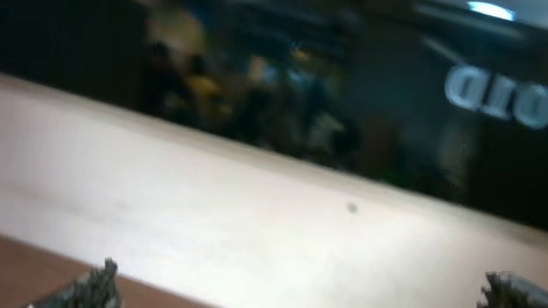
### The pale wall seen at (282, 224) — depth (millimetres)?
About 867 mm

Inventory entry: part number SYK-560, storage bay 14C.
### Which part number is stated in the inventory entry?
The part number stated in the entry is SYK-560.

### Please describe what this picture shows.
The picture is a blurry, tilted view of a pale wall beneath a dark, reflective glass surface, with some light lettering at the right and dark gripper tips at the lower corners.

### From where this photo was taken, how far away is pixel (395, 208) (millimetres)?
About 816 mm

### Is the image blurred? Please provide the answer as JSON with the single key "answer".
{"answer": "yes"}

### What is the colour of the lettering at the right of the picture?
White or pale grey

